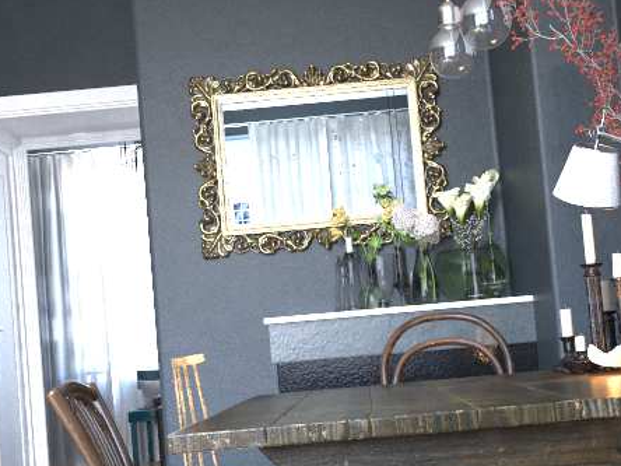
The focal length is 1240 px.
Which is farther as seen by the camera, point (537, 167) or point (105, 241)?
point (105, 241)

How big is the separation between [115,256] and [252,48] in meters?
5.93

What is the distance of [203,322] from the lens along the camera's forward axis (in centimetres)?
520

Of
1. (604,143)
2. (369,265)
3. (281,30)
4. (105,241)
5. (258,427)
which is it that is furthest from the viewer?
(105,241)

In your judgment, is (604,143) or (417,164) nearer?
(604,143)

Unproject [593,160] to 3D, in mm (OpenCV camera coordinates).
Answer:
(470, -120, 2054)

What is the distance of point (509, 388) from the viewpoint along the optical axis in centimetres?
252

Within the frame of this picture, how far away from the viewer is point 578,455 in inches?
80.5

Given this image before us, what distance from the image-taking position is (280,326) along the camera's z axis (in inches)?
180

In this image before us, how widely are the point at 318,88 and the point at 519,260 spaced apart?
114 centimetres

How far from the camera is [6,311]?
700 centimetres

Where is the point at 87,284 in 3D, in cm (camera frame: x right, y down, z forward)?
(-196, 46, 1096)

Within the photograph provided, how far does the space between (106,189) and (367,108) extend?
6.12 metres

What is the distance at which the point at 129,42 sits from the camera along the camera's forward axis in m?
6.49

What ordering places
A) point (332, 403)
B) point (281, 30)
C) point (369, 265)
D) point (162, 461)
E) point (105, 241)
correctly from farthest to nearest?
point (105, 241)
point (162, 461)
point (281, 30)
point (369, 265)
point (332, 403)

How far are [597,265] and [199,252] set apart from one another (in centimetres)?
235

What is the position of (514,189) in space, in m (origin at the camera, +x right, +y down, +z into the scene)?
(0.79, -0.17, 4.82)

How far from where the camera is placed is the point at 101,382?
35.8 ft

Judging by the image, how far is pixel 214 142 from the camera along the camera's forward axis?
523 centimetres

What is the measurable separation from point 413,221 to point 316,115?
28.3 inches

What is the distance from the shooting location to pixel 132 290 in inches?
430

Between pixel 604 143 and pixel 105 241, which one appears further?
pixel 105 241

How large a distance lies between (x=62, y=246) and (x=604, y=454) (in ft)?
30.7
